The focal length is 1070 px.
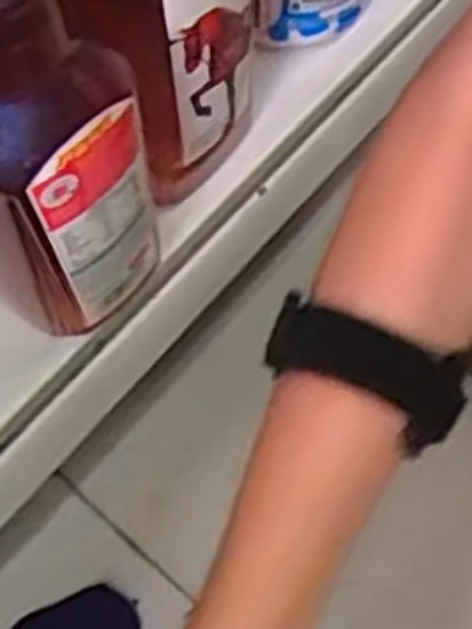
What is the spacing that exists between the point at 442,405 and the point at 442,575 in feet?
0.609

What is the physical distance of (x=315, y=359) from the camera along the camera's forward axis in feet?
1.097

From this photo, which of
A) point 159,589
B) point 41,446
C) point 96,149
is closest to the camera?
point 96,149

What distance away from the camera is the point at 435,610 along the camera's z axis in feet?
1.651

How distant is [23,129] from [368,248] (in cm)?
11.1

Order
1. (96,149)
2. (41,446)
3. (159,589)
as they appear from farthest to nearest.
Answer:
(159,589)
(41,446)
(96,149)

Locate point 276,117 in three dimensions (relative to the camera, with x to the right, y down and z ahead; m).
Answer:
(0.017, -0.085, 0.455)

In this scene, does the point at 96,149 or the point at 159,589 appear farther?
the point at 159,589

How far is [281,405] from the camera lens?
33.7 cm

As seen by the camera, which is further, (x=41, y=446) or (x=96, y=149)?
(x=41, y=446)

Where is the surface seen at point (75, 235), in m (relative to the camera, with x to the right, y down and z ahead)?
(-0.052, -0.026, 0.349)

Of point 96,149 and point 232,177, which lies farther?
point 232,177

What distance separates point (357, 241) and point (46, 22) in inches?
4.53

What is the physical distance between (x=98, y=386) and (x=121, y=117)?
13.6cm

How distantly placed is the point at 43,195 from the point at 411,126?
116mm

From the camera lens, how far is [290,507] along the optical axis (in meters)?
0.324

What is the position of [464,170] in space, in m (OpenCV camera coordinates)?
(0.070, -0.044, 0.322)

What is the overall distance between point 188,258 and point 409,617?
7.78 inches

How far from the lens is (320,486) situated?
0.326 m

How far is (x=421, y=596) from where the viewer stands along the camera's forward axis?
0.505 m

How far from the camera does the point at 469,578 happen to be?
0.508m

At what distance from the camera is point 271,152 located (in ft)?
1.476

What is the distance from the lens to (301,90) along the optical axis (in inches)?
18.14
